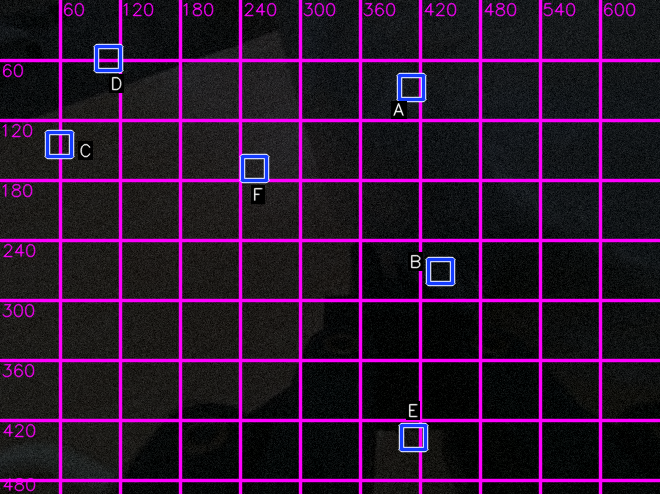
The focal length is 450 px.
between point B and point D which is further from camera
Checking point B against point D, the farther from the camera turns out to be point D.
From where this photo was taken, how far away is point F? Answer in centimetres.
The depth of point F is 29.3 centimetres.
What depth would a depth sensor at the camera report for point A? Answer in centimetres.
The distance between the lens and point A is 9.3 centimetres.
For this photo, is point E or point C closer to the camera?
Between point E and point C, the one that comes first in depth is point E.
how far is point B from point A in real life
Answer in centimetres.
As the crow flies, point A to point B is 3.9 centimetres.
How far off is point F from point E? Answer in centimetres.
The distance from point E to point F is 19.0 centimetres.
